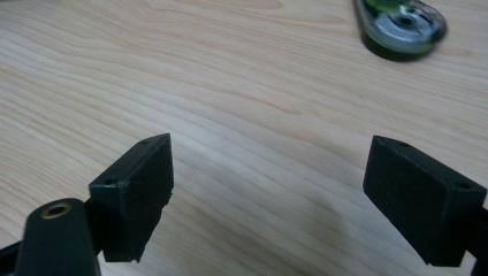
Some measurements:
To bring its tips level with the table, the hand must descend 0.017 m.
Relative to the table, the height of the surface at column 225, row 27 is 0.000 m.
